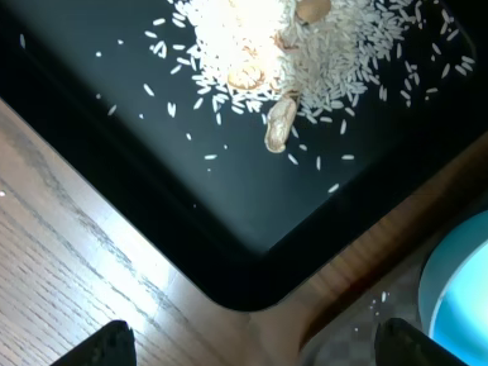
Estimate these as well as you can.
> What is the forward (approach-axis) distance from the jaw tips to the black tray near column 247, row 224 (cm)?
13
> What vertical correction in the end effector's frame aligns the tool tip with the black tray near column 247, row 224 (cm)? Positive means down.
4
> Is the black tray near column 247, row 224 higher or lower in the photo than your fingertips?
higher
